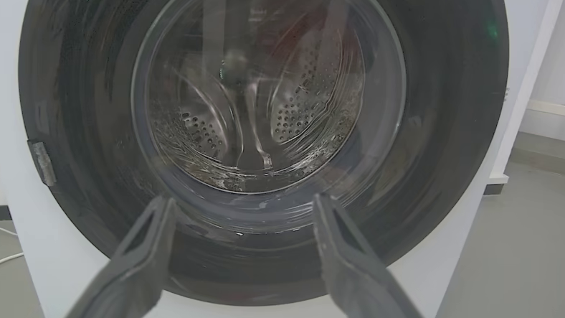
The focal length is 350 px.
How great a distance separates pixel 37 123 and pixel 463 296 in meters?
0.913

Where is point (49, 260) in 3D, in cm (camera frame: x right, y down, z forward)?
(-29.5, 12.8, 41.4)

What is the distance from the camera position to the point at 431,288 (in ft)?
1.859

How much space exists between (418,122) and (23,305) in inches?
33.81

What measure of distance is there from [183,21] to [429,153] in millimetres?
308

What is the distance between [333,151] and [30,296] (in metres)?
0.751

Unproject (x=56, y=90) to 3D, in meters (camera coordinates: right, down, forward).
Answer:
(-0.213, -0.065, 0.319)

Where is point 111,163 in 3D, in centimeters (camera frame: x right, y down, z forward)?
(-18.5, 0.4, 36.9)

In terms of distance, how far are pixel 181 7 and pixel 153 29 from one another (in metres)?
0.035

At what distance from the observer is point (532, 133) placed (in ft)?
5.798

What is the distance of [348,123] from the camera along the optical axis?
47.9 centimetres

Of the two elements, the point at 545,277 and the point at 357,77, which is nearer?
the point at 357,77

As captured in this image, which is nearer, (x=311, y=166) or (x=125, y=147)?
(x=125, y=147)

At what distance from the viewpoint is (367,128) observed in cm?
47.4

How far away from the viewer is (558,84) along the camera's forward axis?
5.366 ft

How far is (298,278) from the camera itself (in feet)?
1.479

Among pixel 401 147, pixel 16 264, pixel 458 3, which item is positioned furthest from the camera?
pixel 16 264

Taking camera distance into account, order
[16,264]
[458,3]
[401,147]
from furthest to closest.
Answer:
[16,264]
[401,147]
[458,3]

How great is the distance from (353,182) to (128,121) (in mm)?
286

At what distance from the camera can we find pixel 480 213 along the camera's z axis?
118.1cm

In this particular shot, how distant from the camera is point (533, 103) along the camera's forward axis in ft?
5.515

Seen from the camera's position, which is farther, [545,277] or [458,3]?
[545,277]

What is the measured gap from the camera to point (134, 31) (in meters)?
0.338
